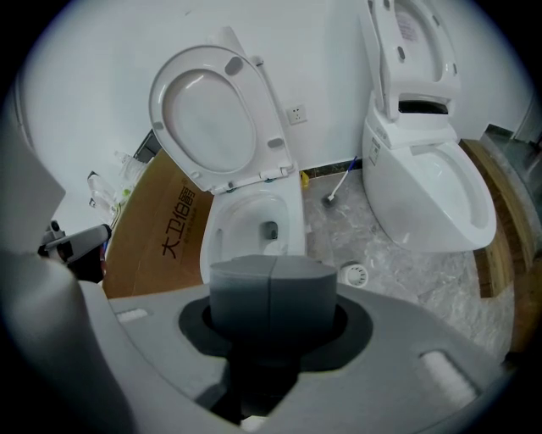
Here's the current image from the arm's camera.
1. What's the camera's distance to the spot at (170, 244) in m?
About 0.454 m from the camera.
2. the spot at (254, 238) further from lens than the spot at (328, 174)
Write 1 for yes and 0 for no.
0
3. At what distance from the camera does the spot at (263, 104) appear in m?
0.229 m from the camera.
